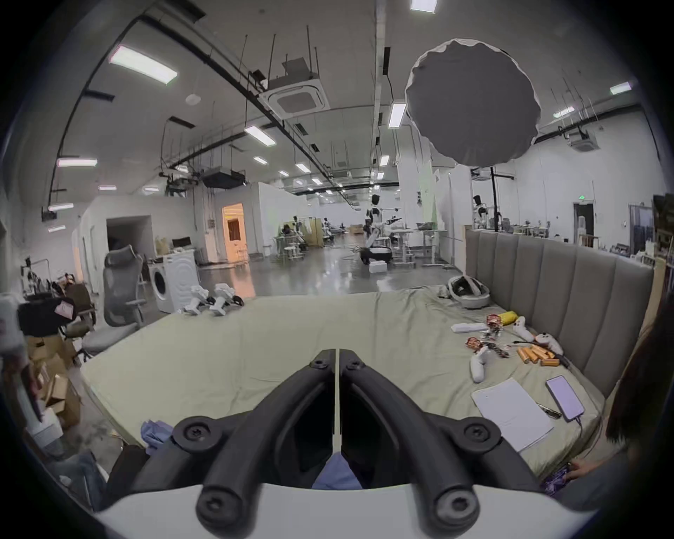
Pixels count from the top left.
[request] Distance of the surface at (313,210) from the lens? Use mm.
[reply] Roughly 7614 millimeters.
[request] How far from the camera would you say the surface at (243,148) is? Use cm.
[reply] Roughly 637.3 centimeters.
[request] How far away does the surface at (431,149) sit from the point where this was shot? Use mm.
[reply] Roughly 5622 millimeters.
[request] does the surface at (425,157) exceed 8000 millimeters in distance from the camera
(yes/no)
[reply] No.
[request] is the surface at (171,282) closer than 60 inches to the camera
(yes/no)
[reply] No.
